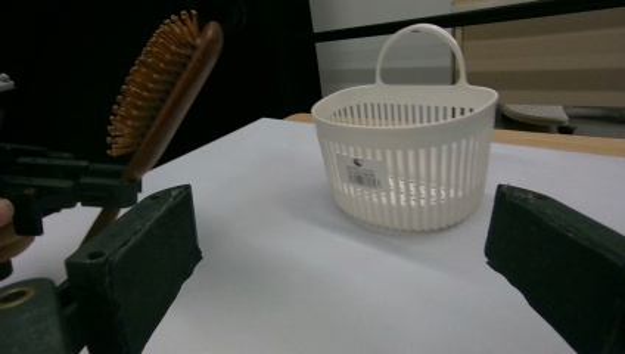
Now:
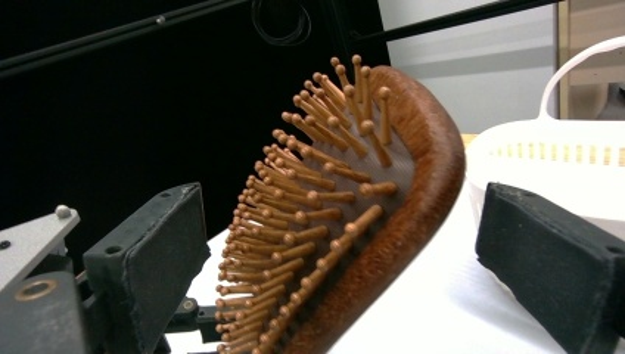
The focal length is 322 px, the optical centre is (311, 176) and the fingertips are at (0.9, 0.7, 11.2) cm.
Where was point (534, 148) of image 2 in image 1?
[368, 108]
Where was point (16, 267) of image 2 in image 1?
out of view
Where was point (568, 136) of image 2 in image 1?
[392, 97]
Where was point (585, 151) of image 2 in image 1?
[404, 109]
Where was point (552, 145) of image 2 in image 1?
[381, 105]
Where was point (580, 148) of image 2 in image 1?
[400, 107]
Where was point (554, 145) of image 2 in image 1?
[383, 105]
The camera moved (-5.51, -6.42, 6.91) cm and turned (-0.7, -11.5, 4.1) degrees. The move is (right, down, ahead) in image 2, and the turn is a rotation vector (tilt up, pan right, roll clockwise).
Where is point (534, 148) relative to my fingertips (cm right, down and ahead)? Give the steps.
Same point in image 1: (368, 108)
Lens distortion: small
Corrected for the turn = (368, 108) rotated by (0.7, 11.5, -4.1) degrees = (433, 93)
Parallax in x = 433 - 534 = -101 px
Pixels from centre = 433 - 311 = 122 px
Depth = (focal length * move right - pixels from centre * move ahead) / parallax = (322 * (-5.51) - 122 * 6.91) / (-101) = (-1774.22 - 843.02) / (-101) = -2617.24 / (-101) = 25.9 cm
Right of the camera ≈ 18.2 cm
Down from the camera ≈ -2.3 cm
Offset = (right, down, depth) - fingertips = (18.2, -2.3, 25.9) - (0.9, 0.7, 11.2) = (17.3, -3.0, 14.7) cm
Is that point where the fingertips would close? no
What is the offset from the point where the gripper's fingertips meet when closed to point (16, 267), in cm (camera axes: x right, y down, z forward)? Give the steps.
Same point in image 1: out of view, so can't triangulate
Estimated depth ≈ 13.3 cm
Right of the camera = (x - centre x) * depth / focal length = (16 - 311) * 13.3 / 322 = -12.2 cm
Down from the camera = (y - centre y) * depth / focal length = (267 - 176) * 13.3 / 322 = 3.8 cm
Offset = (right, down, depth) - fingertips = (-12.2, 3.8, 13.3) - (0.9, 0.7, 11.2) = (-13.1, 3.1, 2.1) cm
Is that point where the fingertips would close? no
